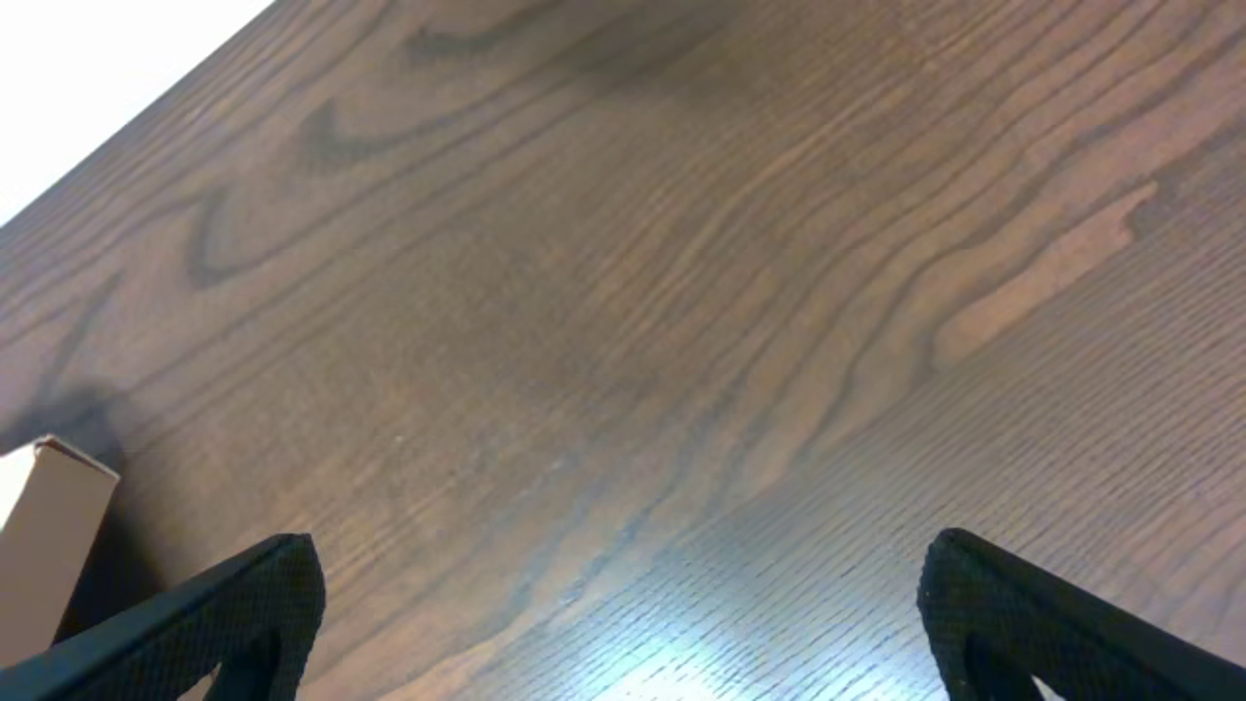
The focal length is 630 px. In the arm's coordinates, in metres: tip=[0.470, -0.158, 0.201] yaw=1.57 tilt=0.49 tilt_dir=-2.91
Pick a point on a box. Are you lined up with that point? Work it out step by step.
Box: at (59, 485)
Going straight down, the gripper lands at: (674, 442)
Offset right in the image ≈ -0.297 m
Offset up in the image ≈ -0.022 m
Image right, in the arm's axes = (cos(yaw), sin(yaw)) = (cos(1.57), sin(1.57)) = (0.001, 1.000)
Image up, in the arm's axes = (-sin(yaw), cos(yaw)) = (-1.000, 0.001)
Move = offset right × image right + offset up × image up = -0.297 × (0.001, 1.000) + (-0.022) × (-1.000, 0.001) = (0.022, -0.297) m
New position = tip + move = (0.470, -0.158) + (0.022, -0.297) = (0.492, -0.455) m
Distance to move = √(0.022² + (-0.297)²) = 0.298 m
Lined up (within 0.02 m)? 0.298 ≥ 0.02, so no
